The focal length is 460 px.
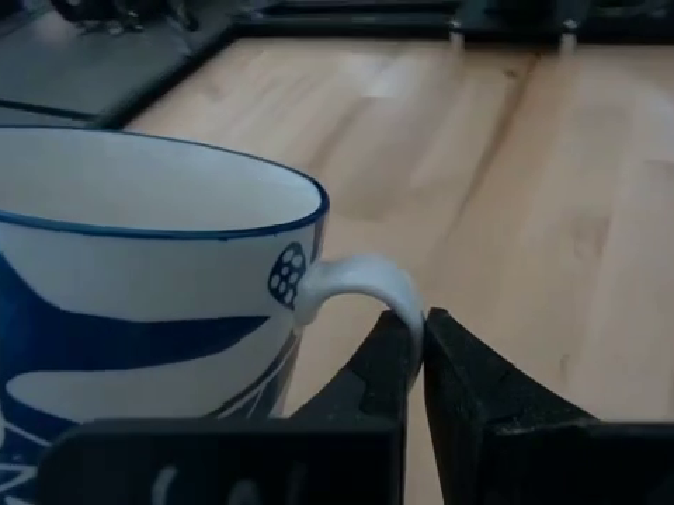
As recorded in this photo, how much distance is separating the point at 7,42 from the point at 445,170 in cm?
488.2

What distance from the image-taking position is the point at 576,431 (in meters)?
0.04

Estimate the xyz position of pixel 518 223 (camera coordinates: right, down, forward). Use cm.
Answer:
(11.7, -1.9, 28.4)

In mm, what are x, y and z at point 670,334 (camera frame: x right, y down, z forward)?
(166, 41, 211)

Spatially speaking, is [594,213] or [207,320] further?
[594,213]

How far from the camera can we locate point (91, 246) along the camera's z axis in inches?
2.79

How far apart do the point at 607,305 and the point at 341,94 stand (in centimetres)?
31.9

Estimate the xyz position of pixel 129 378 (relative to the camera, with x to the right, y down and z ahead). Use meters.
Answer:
(-0.037, 0.023, 0.086)

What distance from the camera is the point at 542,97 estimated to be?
371 mm

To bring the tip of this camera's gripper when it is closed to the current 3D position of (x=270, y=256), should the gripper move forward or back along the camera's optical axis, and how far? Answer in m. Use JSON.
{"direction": "back", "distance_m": 0.022}

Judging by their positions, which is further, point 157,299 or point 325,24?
point 325,24

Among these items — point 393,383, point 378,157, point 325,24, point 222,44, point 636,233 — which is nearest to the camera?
point 393,383

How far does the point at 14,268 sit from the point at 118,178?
0.07 meters

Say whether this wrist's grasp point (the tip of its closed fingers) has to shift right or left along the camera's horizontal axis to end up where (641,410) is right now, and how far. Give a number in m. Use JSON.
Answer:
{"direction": "right", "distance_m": 0.117}

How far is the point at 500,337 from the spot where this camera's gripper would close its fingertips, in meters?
0.14

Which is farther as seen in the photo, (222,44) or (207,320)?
(222,44)

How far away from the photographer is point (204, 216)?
0.14m

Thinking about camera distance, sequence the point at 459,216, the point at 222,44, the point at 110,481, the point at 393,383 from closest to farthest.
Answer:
the point at 110,481, the point at 393,383, the point at 459,216, the point at 222,44

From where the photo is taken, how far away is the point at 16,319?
0.256 feet

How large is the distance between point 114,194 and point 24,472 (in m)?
0.07

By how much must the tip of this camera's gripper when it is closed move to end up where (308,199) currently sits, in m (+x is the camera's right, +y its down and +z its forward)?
(-0.028, -0.035, 0.022)

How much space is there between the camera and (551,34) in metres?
0.41

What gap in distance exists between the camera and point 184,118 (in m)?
0.49

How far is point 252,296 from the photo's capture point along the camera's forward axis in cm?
8.6

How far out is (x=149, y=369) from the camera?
86mm

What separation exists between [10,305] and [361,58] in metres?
0.48

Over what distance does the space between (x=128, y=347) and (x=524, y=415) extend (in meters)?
0.07
